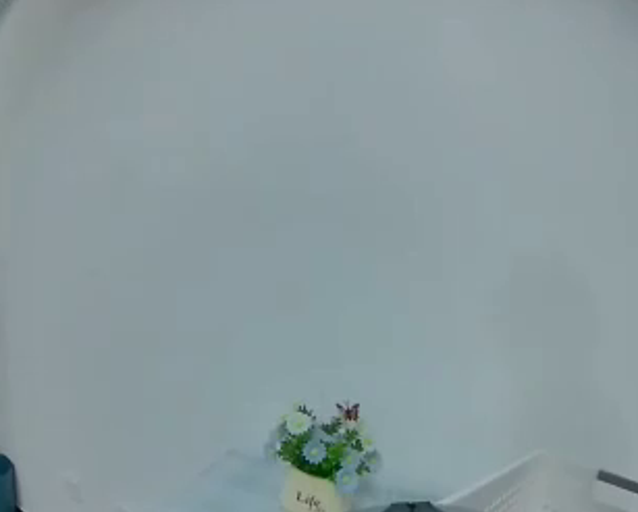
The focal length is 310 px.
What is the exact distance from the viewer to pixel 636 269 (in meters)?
0.504

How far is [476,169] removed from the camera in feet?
2.146

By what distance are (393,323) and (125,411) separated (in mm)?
729

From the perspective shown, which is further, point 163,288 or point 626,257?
point 163,288

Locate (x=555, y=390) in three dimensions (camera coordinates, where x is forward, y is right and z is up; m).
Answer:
(0.488, 0.489, -0.260)

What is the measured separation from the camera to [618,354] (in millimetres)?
468

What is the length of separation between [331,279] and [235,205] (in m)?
0.297

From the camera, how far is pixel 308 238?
70.6 cm

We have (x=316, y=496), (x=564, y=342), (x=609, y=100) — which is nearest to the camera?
(x=316, y=496)

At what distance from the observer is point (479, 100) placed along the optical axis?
698 mm

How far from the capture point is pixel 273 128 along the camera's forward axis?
2.644 feet

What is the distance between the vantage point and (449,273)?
24.00 inches

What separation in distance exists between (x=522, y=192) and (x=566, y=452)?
599 millimetres

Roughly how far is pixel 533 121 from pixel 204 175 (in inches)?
31.47

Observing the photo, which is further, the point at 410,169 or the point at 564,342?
the point at 410,169

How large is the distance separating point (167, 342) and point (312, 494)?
513mm

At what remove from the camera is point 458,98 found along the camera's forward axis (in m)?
0.711

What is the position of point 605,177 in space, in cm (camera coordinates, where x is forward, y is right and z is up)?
(57.8, 65.6, 24.0)

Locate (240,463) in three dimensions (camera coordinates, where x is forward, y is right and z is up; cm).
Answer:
(59.2, -19.4, -42.6)

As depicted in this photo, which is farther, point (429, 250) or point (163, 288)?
point (163, 288)

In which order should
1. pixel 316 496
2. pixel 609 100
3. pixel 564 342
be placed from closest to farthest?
pixel 316 496 → pixel 564 342 → pixel 609 100

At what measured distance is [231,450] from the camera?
62.3cm

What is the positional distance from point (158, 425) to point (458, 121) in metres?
1.016
